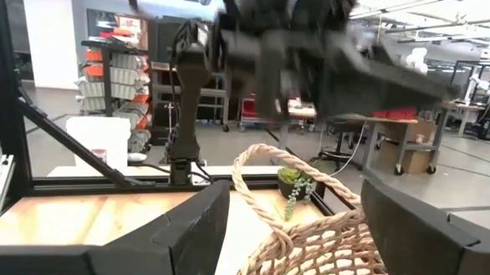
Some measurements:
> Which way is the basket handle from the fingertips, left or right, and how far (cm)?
left: 2.5
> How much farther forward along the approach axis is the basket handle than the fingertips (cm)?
21.2
